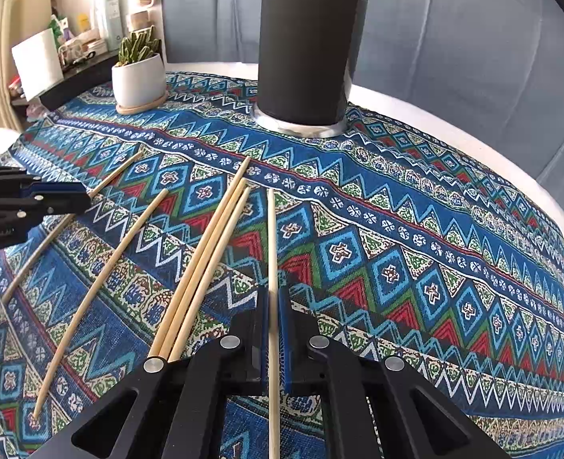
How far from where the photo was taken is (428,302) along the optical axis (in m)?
0.135

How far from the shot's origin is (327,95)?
0.215 meters

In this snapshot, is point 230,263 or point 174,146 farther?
point 174,146

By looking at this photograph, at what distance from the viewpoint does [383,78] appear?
34.9 cm

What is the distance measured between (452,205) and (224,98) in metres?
0.298

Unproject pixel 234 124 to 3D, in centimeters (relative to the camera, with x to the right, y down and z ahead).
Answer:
(-5.1, -11.6, 24.9)

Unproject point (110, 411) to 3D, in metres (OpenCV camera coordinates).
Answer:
(-0.046, 0.050, 0.040)

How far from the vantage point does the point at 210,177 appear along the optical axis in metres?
0.189

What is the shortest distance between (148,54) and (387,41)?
1.206 feet

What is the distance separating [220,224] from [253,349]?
97 mm

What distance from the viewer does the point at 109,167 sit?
7.53 inches

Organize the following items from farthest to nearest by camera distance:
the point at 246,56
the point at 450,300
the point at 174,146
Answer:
the point at 246,56 → the point at 174,146 → the point at 450,300

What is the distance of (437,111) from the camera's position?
34.2cm

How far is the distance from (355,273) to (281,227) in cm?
5.7

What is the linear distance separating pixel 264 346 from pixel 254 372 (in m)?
0.011

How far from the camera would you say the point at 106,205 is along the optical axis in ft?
0.528

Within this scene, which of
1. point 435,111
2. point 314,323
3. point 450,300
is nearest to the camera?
point 314,323

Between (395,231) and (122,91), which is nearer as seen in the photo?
(395,231)

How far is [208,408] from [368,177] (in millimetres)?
211

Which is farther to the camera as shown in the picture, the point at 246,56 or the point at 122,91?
the point at 246,56

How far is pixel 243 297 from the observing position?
130mm

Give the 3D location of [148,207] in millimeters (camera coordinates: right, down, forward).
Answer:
(-97, -17, 161)

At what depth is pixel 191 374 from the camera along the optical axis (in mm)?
59
